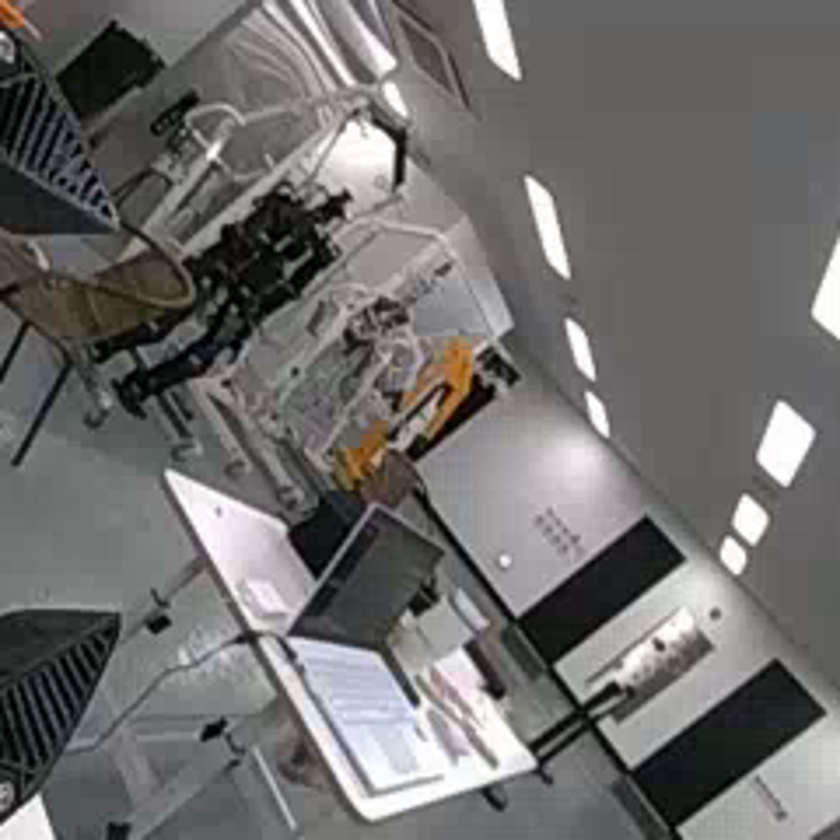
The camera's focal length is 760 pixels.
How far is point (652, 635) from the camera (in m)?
7.913
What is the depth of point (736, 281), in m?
3.956
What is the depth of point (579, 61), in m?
3.793
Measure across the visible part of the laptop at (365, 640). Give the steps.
Physical span ~ 36.2 cm
Opposite edges: (364, 512), (368, 789)
Span in pixels = sqrt((368 - 364)**2 + (789 - 512)**2) = 277 px
